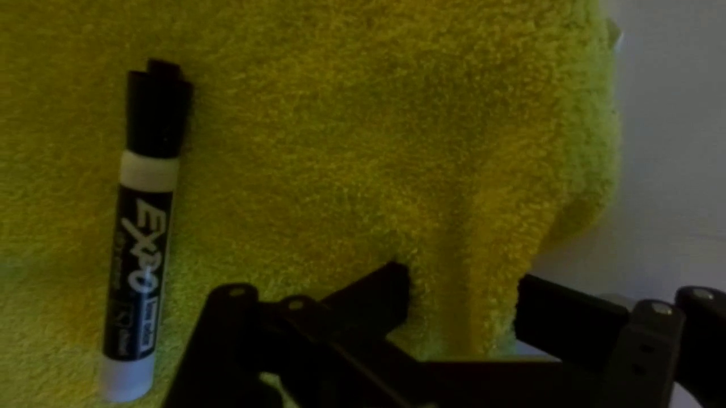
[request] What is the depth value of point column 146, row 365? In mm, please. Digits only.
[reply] 150
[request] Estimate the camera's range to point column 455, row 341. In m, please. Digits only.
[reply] 0.14
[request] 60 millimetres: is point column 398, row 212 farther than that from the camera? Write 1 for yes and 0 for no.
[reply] 1
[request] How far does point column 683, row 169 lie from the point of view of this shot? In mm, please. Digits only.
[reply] 128
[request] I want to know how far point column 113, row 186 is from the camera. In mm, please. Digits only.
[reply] 140
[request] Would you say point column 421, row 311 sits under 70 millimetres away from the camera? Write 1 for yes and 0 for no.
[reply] 0
